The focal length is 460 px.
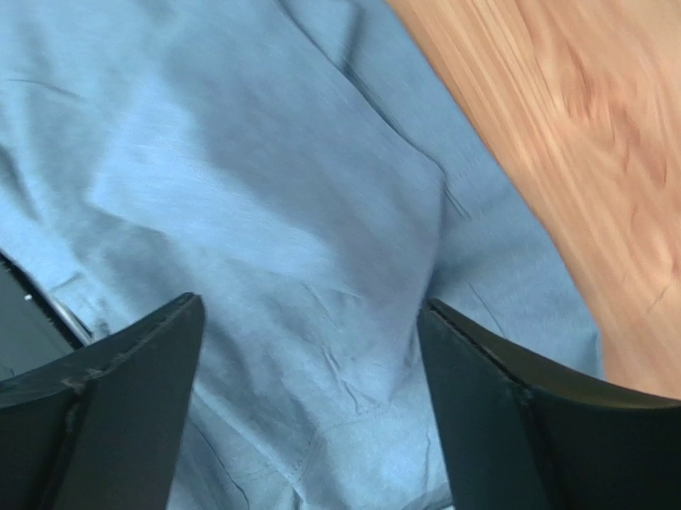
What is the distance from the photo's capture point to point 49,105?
28.2cm

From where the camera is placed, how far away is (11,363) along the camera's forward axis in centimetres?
35.3

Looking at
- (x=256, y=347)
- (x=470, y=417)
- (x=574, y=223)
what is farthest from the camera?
(x=256, y=347)

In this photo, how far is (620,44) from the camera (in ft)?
0.802

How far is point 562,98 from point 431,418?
0.717ft

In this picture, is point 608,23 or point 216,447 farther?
point 216,447

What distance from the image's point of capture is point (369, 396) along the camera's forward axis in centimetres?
32.5

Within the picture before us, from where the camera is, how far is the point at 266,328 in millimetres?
315

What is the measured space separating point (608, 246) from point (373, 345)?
15.5cm

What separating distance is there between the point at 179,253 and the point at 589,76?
26.4 centimetres

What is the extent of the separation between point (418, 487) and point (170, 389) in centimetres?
28.4

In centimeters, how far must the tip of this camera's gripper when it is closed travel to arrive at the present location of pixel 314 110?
15.3

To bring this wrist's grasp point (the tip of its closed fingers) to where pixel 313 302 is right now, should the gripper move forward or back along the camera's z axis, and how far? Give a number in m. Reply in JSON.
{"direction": "forward", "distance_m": 0.159}

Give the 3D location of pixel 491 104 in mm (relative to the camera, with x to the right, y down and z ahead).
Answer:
(83, -84, 260)

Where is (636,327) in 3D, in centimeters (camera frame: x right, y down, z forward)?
(18.4, 4.5, 29.6)

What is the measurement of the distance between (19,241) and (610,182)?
1.290ft

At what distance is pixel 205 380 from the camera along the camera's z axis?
316 millimetres

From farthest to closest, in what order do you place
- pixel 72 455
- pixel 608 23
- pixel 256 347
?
pixel 256 347, pixel 608 23, pixel 72 455

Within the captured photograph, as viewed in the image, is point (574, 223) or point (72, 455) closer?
point (72, 455)

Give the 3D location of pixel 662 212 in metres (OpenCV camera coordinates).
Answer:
(0.184, -0.024, 0.271)

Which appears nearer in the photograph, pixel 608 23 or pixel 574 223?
pixel 608 23

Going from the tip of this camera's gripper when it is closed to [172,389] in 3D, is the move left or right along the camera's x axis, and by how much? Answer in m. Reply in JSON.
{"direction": "left", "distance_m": 0.034}

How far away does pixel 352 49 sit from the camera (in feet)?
0.825

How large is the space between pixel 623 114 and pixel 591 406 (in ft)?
0.814

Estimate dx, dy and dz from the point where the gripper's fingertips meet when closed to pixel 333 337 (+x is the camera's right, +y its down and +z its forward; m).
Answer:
(0.005, 0.040, 0.166)

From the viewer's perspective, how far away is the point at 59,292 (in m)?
0.330

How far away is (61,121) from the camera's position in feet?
0.936
